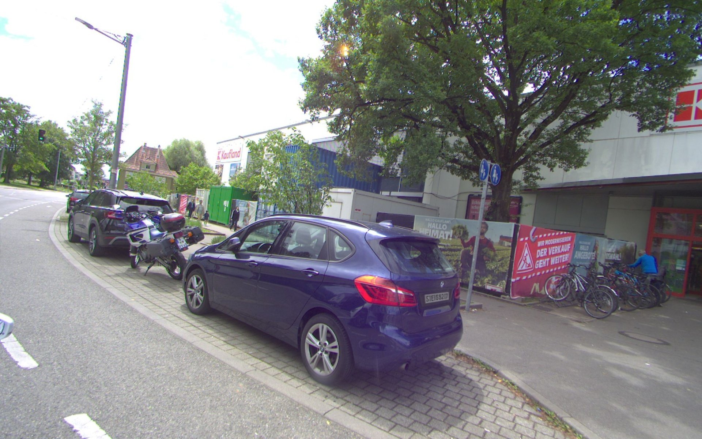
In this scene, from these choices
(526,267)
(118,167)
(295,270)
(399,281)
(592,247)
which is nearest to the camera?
(399,281)

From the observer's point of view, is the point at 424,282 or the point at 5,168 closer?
the point at 424,282

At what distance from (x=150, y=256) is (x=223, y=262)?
142 inches

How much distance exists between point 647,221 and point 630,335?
13.7 meters

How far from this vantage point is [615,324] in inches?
328

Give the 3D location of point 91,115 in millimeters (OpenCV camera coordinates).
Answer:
(-13103, -5500, 18106)

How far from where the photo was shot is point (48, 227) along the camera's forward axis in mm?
14178

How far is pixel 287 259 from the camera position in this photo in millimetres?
4086

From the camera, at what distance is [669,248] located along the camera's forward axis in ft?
50.6

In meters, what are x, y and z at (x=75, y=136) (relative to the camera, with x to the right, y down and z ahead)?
(-14.34, -4.61, 18.66)

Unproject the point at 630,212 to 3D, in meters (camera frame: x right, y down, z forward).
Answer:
(13.98, -0.84, 18.16)

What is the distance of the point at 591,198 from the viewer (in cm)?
1953

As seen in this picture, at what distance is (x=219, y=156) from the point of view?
57195mm

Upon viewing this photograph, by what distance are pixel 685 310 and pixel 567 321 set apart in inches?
279

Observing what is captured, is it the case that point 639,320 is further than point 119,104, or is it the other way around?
point 119,104

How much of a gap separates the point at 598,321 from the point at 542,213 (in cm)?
1449

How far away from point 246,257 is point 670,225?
71.5ft

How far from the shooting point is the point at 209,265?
4988mm

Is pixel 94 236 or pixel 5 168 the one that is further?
pixel 5 168

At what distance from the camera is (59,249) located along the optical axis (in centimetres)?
928

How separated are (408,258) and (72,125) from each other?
20167mm

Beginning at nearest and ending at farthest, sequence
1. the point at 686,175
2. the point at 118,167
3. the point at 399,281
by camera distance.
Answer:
the point at 399,281
the point at 686,175
the point at 118,167

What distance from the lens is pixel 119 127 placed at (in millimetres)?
17152
